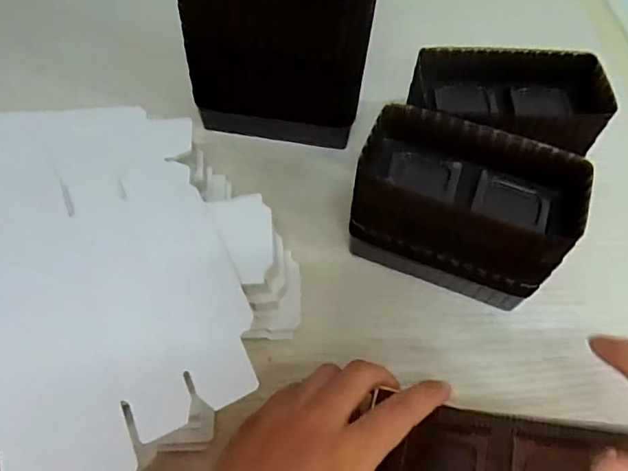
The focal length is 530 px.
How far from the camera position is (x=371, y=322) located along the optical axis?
322mm

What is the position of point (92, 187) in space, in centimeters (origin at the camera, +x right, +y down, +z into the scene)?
(-12.9, -2.8, 30.9)

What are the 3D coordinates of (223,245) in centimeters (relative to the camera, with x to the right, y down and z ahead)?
(-4.9, 0.5, 28.7)

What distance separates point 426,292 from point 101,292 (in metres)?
0.192

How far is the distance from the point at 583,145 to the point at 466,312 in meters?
0.132

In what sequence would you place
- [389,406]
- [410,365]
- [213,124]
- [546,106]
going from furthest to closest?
[213,124] → [546,106] → [410,365] → [389,406]

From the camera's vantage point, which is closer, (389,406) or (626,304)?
(389,406)

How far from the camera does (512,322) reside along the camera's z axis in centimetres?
32.3

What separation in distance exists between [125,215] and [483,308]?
0.725 ft

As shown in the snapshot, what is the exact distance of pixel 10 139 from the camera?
32.6cm

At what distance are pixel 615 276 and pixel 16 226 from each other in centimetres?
36.6

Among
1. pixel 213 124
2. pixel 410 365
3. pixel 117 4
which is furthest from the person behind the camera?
pixel 117 4

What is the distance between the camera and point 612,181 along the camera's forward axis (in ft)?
1.276

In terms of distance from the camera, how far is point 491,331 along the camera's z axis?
1.049ft

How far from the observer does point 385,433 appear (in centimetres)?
24.0

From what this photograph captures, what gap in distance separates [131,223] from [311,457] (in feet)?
0.528

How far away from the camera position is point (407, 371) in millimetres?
306

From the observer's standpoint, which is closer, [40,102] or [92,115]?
[92,115]

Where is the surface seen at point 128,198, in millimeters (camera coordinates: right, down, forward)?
(-107, -21, 306)

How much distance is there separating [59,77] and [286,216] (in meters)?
0.240

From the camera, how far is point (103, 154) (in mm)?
321

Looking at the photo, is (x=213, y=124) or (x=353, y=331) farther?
(x=213, y=124)

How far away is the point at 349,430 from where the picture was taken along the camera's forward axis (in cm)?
23.7
